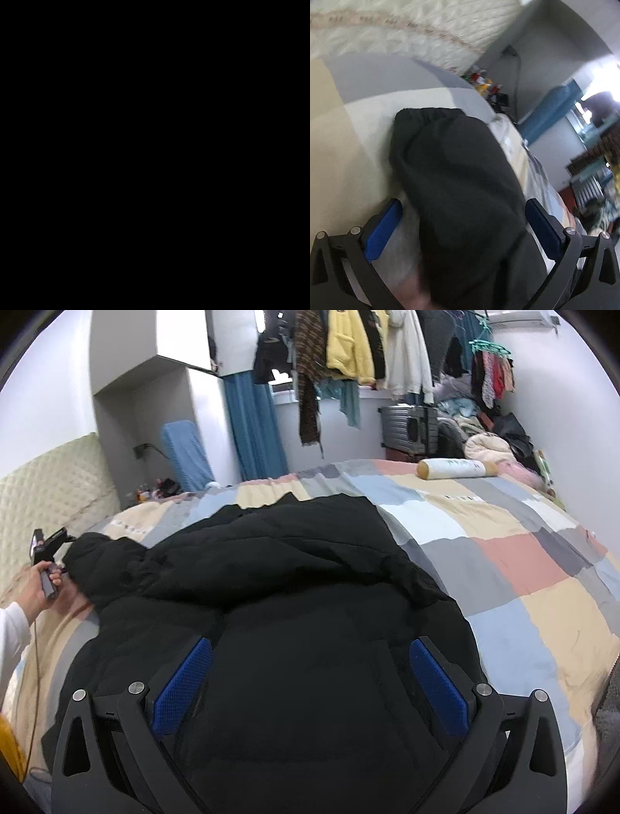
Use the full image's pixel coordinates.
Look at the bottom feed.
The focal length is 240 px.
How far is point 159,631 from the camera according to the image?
25.7cm

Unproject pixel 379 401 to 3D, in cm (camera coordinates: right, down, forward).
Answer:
(67.9, -156.9, 177.0)

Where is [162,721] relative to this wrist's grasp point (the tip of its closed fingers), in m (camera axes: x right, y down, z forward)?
(-0.051, 0.016, -0.072)

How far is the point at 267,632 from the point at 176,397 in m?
1.494

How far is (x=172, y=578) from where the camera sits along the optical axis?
0.991ft

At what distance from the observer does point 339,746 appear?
144 mm

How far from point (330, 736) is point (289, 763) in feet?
0.130

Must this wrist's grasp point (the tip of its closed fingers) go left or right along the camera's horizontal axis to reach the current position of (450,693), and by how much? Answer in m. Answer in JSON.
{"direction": "right", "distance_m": 0.051}

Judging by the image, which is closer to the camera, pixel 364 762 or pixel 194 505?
pixel 364 762

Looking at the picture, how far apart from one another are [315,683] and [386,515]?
40.0 cm

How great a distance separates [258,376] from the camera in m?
1.278

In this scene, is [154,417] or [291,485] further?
[154,417]

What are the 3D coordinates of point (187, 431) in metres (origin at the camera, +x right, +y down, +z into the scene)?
(-0.636, -0.725, 0.993)

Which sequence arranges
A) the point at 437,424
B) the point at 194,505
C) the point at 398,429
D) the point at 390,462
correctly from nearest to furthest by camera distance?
the point at 194,505, the point at 390,462, the point at 437,424, the point at 398,429

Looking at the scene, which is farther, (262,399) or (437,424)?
(262,399)

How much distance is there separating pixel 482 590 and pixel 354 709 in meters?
0.271

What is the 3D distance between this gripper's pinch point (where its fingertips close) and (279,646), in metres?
0.111

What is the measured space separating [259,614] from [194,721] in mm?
148

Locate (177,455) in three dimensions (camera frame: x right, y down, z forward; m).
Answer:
(-0.604, -0.527, 0.899)

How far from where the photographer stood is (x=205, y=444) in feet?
4.015

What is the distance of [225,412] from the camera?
156.6 cm

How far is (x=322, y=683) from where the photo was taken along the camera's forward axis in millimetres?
192

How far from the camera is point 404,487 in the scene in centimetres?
61.7

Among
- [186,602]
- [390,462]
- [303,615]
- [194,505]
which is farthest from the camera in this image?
[390,462]

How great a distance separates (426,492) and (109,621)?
2.509ft

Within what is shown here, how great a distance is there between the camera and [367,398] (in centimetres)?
175.5

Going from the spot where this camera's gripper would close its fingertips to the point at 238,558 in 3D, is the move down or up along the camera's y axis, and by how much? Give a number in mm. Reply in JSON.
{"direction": "up", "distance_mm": 49}
